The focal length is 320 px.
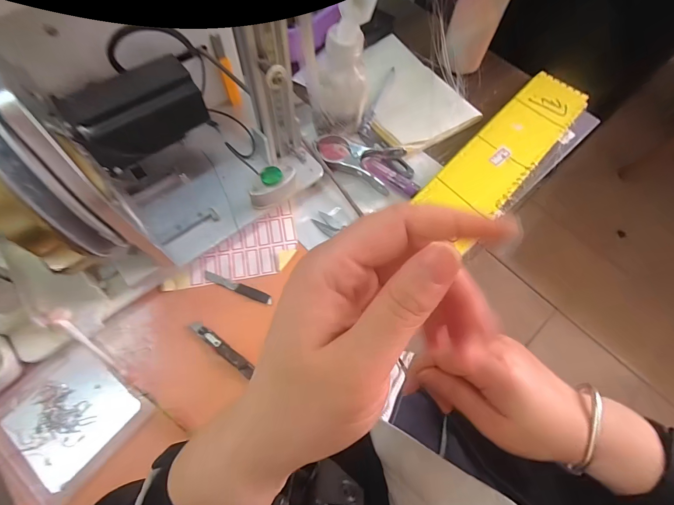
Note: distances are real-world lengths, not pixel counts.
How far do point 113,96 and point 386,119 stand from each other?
0.314 meters

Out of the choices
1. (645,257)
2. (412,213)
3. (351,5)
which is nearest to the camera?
(412,213)

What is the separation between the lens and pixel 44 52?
27.0cm

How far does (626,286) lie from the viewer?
145.6 cm

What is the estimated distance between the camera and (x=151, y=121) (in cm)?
31.3

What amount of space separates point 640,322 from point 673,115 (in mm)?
888

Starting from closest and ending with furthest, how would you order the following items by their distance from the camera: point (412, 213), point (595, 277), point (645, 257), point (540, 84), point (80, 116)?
1. point (412, 213)
2. point (80, 116)
3. point (540, 84)
4. point (645, 257)
5. point (595, 277)

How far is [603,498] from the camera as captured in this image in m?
0.226

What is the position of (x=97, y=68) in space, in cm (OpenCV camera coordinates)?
(-23.0, -17.7, 31.0)

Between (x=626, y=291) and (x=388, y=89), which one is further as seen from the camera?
(x=626, y=291)

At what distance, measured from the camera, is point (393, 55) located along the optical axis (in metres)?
0.489

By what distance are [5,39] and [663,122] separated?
5.457 ft

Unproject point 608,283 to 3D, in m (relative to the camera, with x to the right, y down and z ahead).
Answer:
(1.253, 0.142, 1.496)

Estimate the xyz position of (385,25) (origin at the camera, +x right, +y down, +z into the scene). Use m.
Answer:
(0.075, -0.355, 0.505)

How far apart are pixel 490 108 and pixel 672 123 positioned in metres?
1.171

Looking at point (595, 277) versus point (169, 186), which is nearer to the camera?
point (169, 186)

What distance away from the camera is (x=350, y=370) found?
11.5 centimetres

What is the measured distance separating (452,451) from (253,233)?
0.337m

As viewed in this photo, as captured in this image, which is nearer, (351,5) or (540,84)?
(351,5)

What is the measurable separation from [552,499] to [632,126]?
1466 mm

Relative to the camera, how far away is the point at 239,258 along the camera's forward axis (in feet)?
1.182

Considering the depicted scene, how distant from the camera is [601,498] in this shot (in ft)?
0.742

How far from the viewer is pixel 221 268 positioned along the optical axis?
35.4cm
